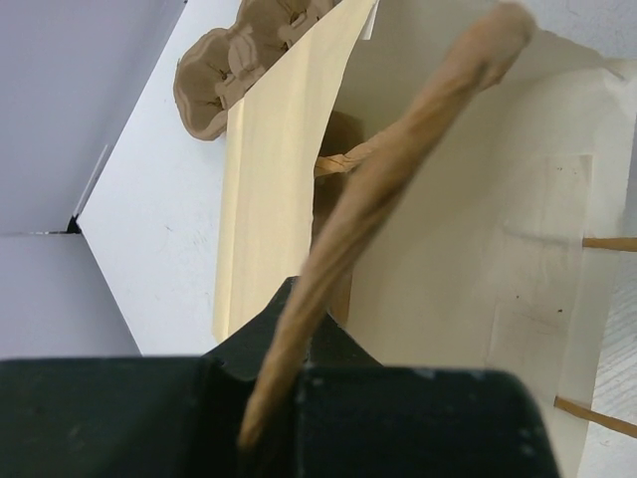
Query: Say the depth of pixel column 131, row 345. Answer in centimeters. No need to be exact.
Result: 65 cm
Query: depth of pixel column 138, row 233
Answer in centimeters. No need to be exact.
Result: 60 cm
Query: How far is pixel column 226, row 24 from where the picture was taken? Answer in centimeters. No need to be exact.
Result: 47 cm
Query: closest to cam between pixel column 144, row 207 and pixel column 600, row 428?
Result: pixel column 600, row 428
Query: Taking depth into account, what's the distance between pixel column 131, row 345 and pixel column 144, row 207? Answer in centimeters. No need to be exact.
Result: 24 cm
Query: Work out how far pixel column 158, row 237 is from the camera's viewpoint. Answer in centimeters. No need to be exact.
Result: 57 cm
